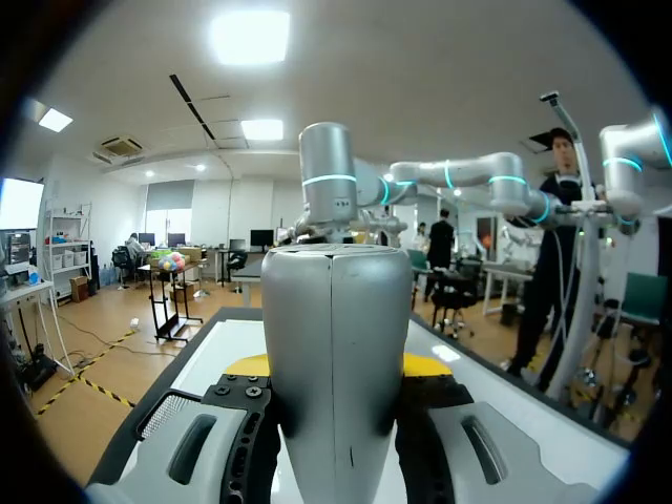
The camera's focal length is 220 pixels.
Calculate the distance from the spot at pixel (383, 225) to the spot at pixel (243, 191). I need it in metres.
3.76 m
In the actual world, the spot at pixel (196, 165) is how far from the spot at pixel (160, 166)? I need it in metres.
0.87 m
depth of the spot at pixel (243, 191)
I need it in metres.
4.46 m
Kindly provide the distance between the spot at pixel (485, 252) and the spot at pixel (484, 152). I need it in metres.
2.33 m
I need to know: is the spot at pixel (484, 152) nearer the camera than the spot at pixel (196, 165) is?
Yep
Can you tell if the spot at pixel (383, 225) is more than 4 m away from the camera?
Nope
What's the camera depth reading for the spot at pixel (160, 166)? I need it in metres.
3.08 m
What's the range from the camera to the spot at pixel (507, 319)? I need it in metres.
2.45 m
